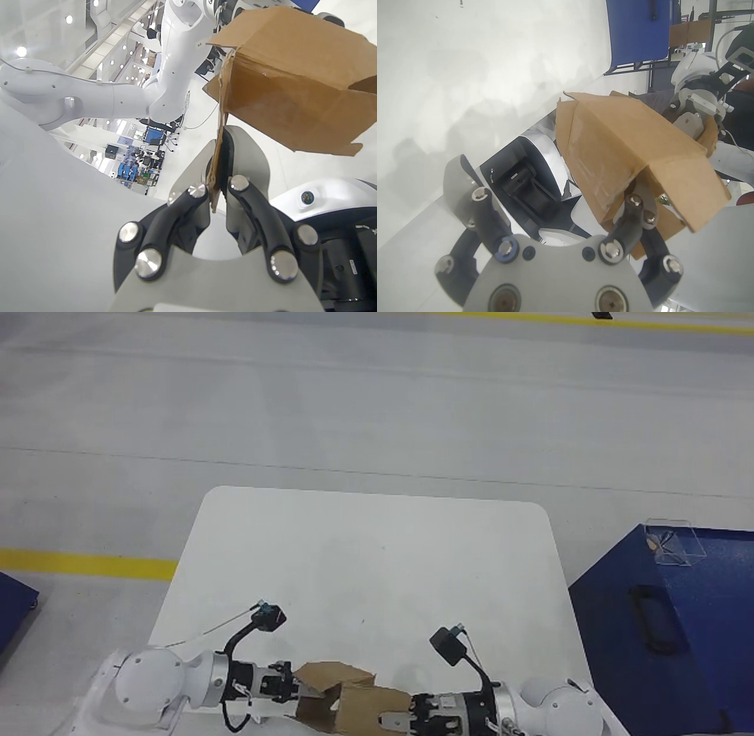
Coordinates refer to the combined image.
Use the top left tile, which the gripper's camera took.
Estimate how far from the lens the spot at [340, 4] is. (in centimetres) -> 34.2
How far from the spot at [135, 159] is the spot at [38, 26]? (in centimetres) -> 365.7
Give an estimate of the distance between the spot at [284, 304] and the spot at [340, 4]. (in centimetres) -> 58.3
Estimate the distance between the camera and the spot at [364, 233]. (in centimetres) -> 48.7
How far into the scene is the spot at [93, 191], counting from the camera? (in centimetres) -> 30.3
